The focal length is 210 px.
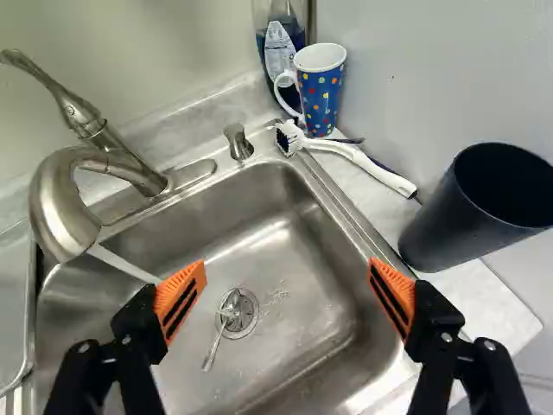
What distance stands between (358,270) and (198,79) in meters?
0.480

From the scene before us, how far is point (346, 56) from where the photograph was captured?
13.01 inches

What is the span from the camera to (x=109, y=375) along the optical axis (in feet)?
0.338

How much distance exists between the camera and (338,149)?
0.401 m

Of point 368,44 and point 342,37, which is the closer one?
point 368,44

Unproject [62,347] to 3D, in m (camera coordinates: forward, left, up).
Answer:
(0.341, 0.385, -0.230)

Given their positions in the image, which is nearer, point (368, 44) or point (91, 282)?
point (368, 44)

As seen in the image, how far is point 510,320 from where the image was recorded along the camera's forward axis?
0.252 metres

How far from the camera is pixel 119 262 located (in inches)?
9.34

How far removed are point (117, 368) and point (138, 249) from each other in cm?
44.5

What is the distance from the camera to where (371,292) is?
348mm

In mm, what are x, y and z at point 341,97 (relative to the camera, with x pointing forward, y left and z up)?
(410, -114, 235)

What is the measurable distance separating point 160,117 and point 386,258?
1.628ft

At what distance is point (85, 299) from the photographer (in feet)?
1.385

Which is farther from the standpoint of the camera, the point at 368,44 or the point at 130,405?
the point at 368,44

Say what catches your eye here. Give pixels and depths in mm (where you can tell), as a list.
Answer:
- spoon (222, 334): 492 mm
- black cup (479, 208)
- faucet (70, 202): 188 mm
- white brush (363, 166): 383 mm
- soap bottle (281, 42): 355 mm

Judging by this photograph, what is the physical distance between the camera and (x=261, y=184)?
1.580 ft

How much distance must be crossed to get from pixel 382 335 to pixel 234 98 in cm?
53.0
